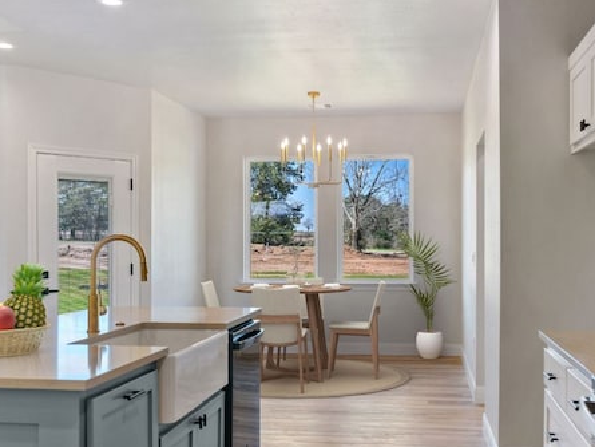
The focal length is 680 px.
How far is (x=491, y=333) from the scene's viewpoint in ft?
13.2

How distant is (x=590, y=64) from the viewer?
315 centimetres

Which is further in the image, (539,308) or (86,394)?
(539,308)

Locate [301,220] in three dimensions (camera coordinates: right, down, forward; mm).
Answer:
(48, -37, 7680)

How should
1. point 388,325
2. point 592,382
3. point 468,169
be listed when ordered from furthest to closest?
point 388,325
point 468,169
point 592,382

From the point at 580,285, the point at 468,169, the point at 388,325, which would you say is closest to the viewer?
the point at 580,285

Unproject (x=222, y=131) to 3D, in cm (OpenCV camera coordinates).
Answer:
(-84, -104, 779)

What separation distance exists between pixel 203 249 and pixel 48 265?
2379 mm

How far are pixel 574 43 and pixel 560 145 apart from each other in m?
0.55

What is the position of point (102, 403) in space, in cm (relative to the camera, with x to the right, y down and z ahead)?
(-57, 53, 202)

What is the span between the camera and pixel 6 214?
17.4 ft

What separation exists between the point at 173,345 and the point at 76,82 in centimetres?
328

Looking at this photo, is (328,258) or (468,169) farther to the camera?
(328,258)

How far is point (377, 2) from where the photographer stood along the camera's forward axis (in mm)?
3861

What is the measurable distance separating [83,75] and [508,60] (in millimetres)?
3584

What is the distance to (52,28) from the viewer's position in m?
4.49

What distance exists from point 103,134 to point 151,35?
159cm

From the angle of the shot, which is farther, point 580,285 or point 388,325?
point 388,325

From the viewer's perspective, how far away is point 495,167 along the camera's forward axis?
385 cm

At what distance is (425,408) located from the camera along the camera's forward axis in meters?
5.05

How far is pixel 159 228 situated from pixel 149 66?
1629 mm

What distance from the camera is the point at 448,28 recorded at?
14.3 ft

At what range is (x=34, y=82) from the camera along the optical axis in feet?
18.0
